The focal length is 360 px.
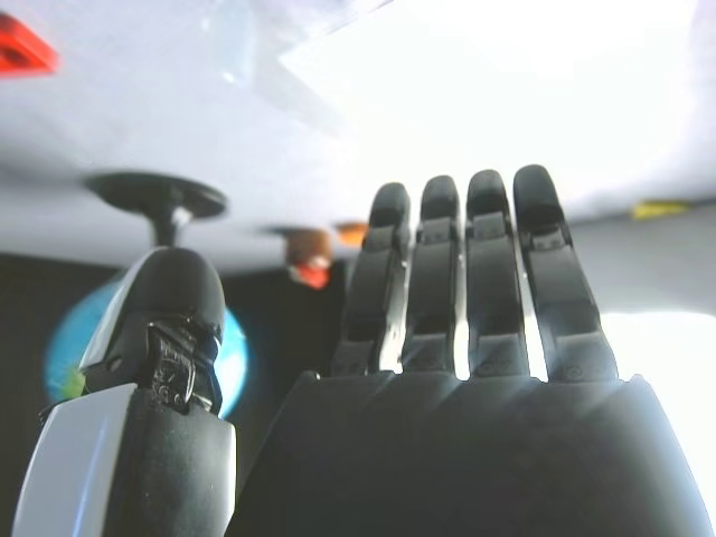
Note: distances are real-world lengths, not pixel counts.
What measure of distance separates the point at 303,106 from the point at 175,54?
2.67 inches

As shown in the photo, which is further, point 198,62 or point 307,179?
point 307,179

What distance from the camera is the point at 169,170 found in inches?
11.91

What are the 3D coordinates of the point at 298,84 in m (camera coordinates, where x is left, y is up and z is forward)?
(0.043, 0.104, 0.193)

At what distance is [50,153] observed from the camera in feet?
0.90

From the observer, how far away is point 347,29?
15.7 cm

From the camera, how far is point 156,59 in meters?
0.17

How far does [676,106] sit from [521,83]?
0.10 m

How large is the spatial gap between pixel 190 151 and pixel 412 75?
17.8 cm

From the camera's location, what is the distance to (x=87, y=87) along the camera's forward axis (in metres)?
0.20

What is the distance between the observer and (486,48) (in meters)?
0.17

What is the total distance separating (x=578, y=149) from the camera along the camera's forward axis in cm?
25.5

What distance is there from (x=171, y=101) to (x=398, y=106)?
0.13 m

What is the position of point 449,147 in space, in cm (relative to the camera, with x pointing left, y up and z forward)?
(-5.0, 9.3, 25.7)

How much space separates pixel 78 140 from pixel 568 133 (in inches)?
13.25

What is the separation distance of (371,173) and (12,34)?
216 mm

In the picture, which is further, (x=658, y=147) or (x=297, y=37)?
(x=658, y=147)

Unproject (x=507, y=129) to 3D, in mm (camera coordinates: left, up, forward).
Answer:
(-82, 96, 233)

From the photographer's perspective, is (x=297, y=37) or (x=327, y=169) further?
(x=327, y=169)

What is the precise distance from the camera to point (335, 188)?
0.34 m

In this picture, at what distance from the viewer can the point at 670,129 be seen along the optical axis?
22.6 centimetres
